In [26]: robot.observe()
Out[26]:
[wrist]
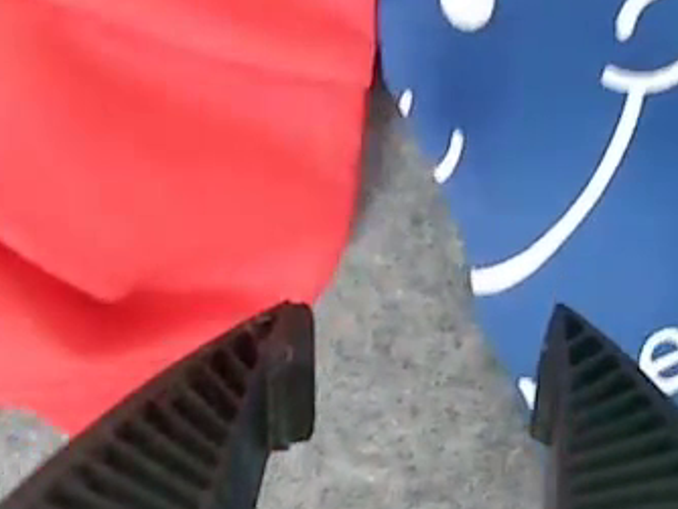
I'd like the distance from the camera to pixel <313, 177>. 17.6 cm from the camera.
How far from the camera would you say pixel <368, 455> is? About 20.4 cm from the camera.
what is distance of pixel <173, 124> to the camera Depth: 17.1 cm.
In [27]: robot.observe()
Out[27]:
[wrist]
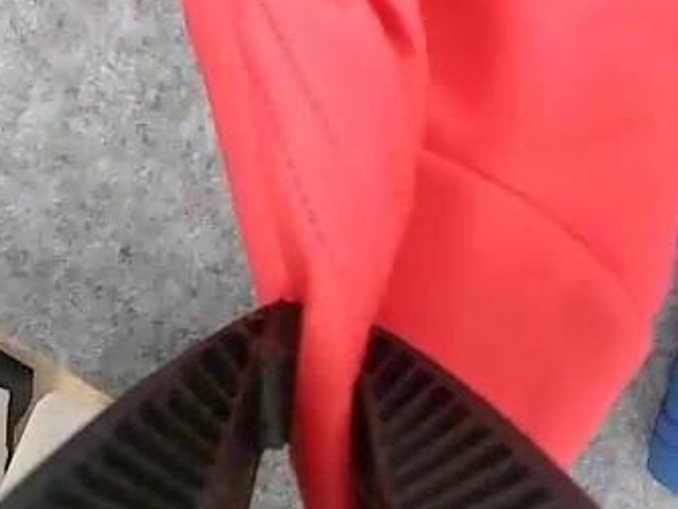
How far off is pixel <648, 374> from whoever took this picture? Close to 24.5 cm.
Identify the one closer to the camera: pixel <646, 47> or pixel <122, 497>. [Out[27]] Closer: pixel <122, 497>
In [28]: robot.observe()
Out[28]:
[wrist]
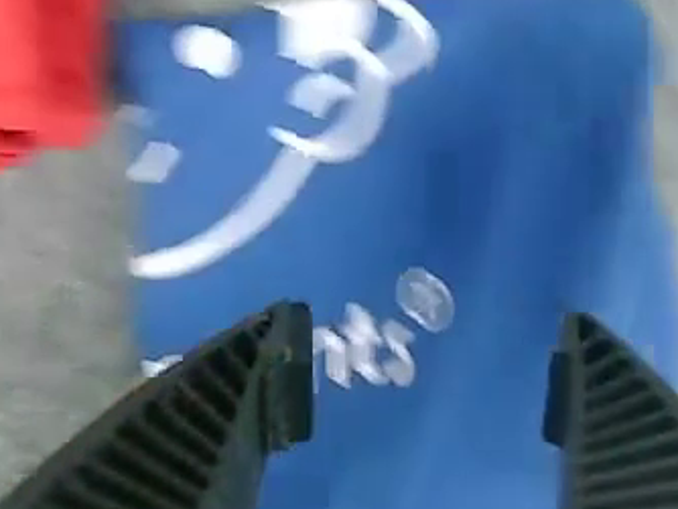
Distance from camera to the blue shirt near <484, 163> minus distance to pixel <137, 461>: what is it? Just about 12.1 cm.
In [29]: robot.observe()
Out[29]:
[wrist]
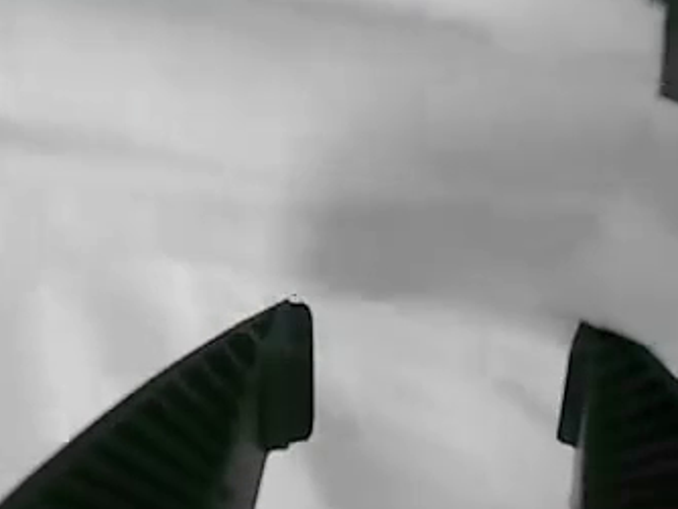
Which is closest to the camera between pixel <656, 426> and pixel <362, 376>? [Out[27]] Pixel <362, 376>, by the look of it.
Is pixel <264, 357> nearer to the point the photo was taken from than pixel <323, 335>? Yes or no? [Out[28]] Yes.
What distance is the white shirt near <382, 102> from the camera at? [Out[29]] It's 13.5 cm away.
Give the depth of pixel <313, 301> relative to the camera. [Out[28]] 22.6 cm from the camera.
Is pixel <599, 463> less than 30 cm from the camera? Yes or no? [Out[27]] Yes.
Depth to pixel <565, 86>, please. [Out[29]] It's roughly 13.1 cm from the lens.
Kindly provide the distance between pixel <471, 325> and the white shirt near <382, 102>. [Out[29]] roughly 4.1 cm
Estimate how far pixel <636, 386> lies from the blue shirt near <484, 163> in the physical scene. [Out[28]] They're about 11.4 cm apart.
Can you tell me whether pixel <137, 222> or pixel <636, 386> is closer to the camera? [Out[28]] Looks like pixel <636, 386>.
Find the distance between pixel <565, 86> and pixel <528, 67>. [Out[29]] It's about 0.6 cm.
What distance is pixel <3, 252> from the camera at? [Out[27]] About 21.5 cm.
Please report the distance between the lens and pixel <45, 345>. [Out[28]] Approximately 23.2 cm.
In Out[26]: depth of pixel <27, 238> Approximately 16.9 cm.
